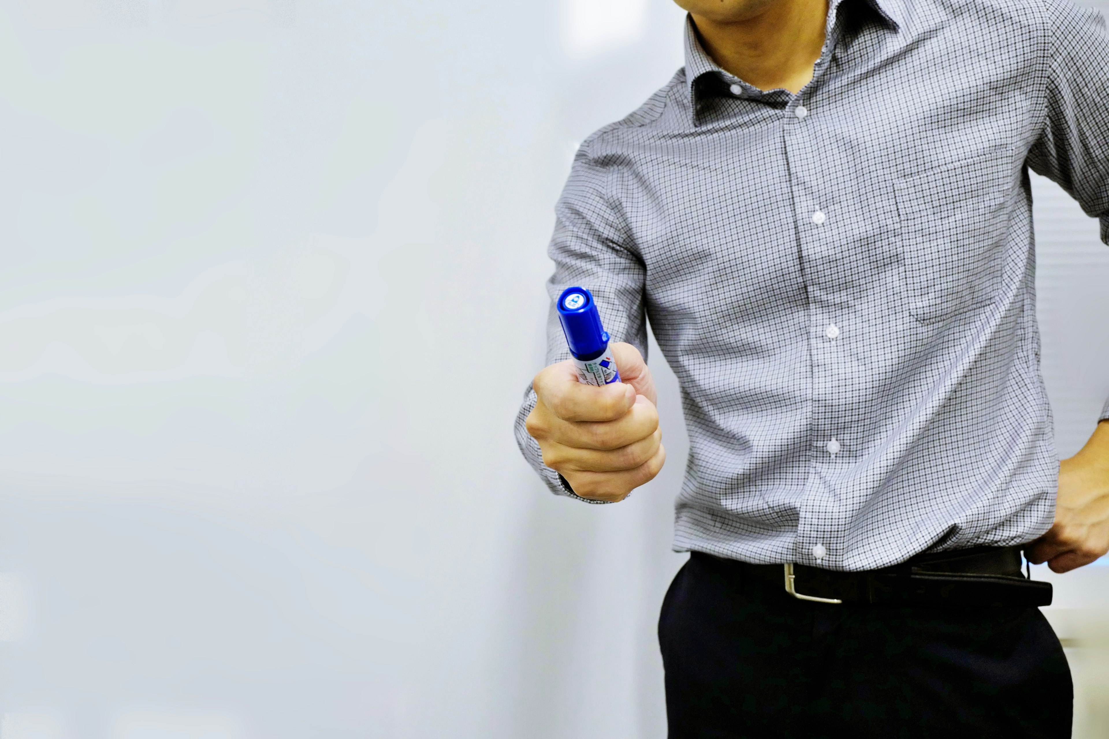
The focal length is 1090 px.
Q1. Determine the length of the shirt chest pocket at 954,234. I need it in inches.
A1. 5.5 in

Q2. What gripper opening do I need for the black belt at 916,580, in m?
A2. 0.036 m

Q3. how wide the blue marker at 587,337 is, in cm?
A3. 2.4 cm

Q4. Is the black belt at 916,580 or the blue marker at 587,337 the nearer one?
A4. the blue marker

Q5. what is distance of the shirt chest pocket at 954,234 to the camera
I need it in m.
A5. 0.870 m

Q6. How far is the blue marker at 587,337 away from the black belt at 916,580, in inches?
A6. 15.1 in

